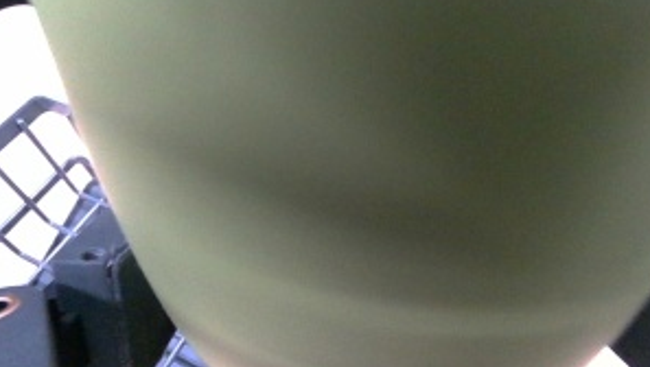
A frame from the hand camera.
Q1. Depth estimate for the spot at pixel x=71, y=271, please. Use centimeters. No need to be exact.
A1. 7

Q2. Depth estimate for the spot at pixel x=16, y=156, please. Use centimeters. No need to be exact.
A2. 34

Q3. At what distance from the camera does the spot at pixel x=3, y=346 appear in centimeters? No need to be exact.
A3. 6

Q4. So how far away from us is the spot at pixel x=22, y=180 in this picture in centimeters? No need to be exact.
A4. 33

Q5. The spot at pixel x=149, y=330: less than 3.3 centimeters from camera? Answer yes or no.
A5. no

